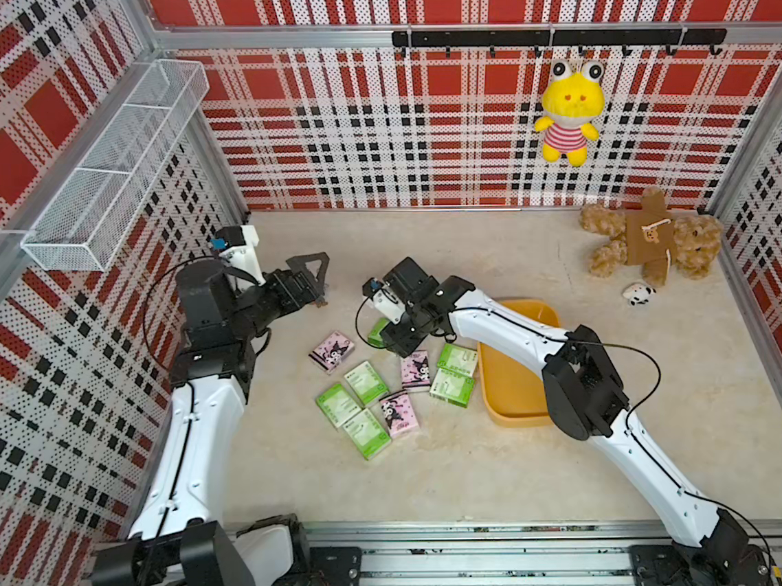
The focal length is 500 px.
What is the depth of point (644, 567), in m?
0.750
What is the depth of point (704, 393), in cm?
93.9
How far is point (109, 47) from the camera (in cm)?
82.4
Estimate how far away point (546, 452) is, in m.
0.875
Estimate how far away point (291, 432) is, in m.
0.902
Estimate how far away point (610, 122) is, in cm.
110.6
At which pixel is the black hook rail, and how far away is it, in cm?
(668, 38), 89.9 cm
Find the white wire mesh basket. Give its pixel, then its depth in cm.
(83, 229), 69.6 cm
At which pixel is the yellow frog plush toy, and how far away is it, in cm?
(572, 100), 93.6 cm
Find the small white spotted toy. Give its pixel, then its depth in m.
(635, 294), 1.061 m
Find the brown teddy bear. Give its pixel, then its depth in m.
(649, 236), 1.087 m
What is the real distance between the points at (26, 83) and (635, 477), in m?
0.956
